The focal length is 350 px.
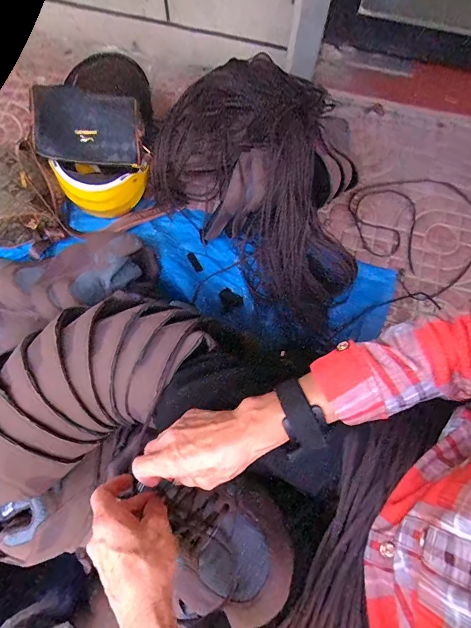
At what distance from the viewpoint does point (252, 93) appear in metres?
0.81

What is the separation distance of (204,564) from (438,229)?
0.94 meters

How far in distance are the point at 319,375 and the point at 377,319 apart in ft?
1.89

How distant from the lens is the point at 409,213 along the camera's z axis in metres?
0.93

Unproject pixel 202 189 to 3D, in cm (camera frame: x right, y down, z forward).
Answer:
(-8.1, -30.8, 87.3)

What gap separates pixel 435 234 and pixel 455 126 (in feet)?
1.18

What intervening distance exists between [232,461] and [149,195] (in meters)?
0.73

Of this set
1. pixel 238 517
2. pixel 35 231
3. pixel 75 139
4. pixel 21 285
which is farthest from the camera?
pixel 35 231

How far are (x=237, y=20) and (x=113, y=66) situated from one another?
403mm

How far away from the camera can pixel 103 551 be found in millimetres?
288

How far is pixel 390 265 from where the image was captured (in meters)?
0.89

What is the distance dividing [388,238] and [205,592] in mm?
847

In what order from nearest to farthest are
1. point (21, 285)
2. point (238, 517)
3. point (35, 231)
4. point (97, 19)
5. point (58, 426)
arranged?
point (238, 517), point (58, 426), point (21, 285), point (35, 231), point (97, 19)

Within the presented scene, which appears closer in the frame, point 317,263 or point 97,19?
point 317,263

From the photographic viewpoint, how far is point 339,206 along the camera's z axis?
2.990 feet

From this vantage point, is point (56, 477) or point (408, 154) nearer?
point (56, 477)

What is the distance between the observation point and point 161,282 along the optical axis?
809mm

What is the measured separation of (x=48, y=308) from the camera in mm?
665

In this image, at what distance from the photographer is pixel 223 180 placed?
0.86 m

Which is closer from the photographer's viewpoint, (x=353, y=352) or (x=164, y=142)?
(x=353, y=352)

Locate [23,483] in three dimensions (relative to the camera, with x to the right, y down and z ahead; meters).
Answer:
(-0.237, 0.190, 0.397)

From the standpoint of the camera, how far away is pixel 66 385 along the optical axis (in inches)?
16.16

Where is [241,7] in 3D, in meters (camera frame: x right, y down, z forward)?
(0.016, -0.771, 0.889)
